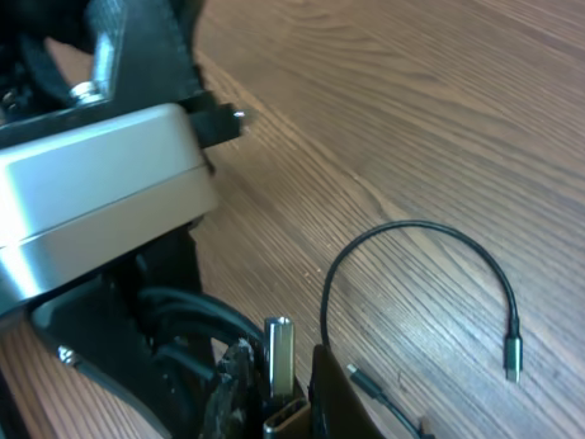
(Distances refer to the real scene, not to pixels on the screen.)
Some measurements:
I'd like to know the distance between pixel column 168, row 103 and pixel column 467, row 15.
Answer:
40.6 centimeters.
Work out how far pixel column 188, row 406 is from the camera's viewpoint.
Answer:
13.6 centimeters.
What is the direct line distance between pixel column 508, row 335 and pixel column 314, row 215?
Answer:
17.6 centimeters.
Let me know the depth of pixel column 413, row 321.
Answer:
31.3 centimeters.
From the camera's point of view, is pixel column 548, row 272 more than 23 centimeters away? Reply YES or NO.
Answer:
YES.
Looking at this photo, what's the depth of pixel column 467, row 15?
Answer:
39.4 centimeters.
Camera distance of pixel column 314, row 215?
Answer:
36.6 centimeters.
